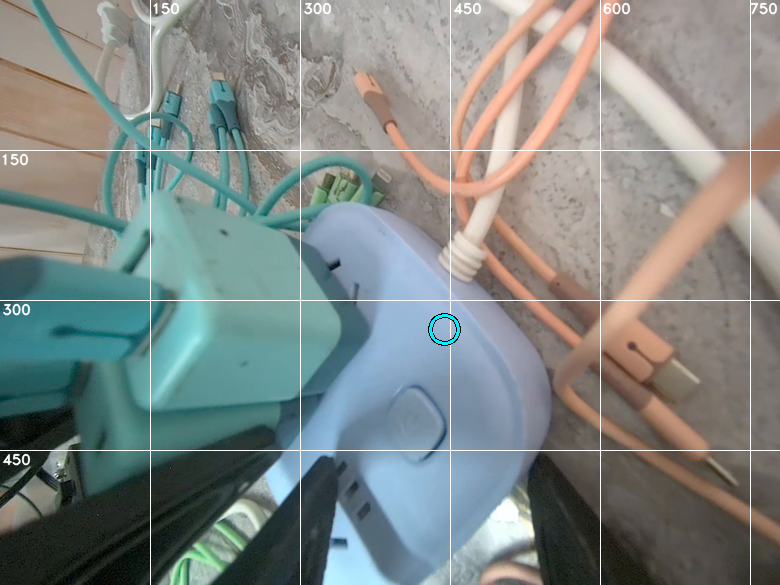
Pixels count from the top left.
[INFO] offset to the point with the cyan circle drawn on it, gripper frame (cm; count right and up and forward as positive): (+0.4, +4.1, +0.7)
